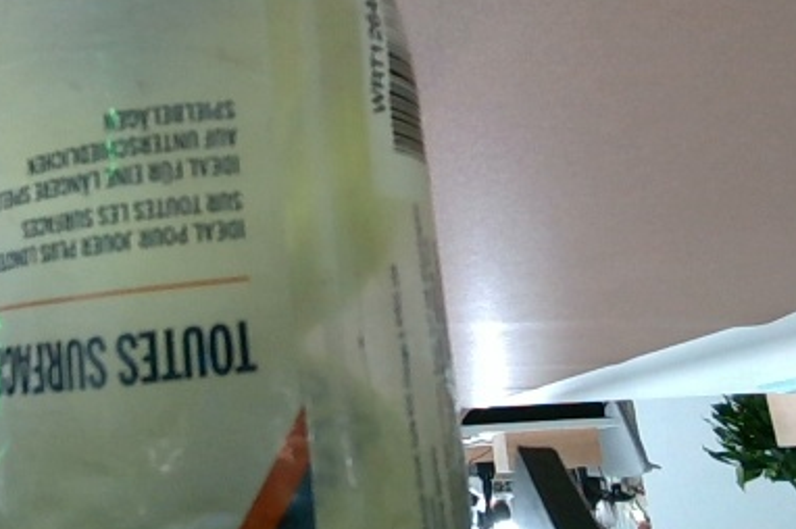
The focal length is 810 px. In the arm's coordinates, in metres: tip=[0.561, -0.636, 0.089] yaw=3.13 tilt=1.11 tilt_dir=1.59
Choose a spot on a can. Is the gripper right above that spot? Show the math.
Can: at (194, 198)
Going straight down, the gripper lands at: (254, 67)
Gap right in the picture ≈ -0.004 m
Gap up in the picture ≈ 0.076 m (measured parallel to the ground, though from here the point appears below the landing spot)
Picture right, in the arm's axes = (cos(yaw), sin(yaw)) = (cos(3.13), sin(3.13)) = (-1.000, 0.012)
Picture up, in the arm's axes = (-sin(yaw), cos(yaw)) = (-0.012, -1.000)
Move = gap right × picture right + gap up × picture up = -0.004 × (-1.000, 0.012) + 0.076 × (-0.012, -1.000) = (0.003, -0.076) m
Target = tip + move = (0.561, -0.636) + (0.003, -0.076) = (0.564, -0.712) m
Length of the move = √(0.003² + (-0.076)²) = 0.076 m
Lined up (within 0.02 m)? 0.076 ≥ 0.02, so no
